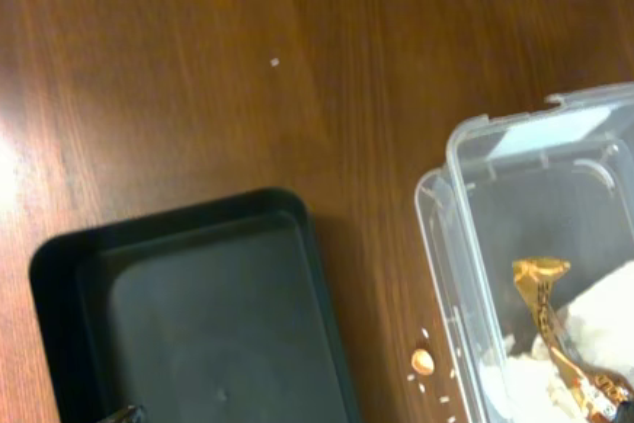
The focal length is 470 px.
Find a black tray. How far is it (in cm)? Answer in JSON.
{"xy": [186, 314], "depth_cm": 35.2}
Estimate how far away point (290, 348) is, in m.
0.359
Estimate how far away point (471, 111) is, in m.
0.399
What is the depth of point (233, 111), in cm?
37.3
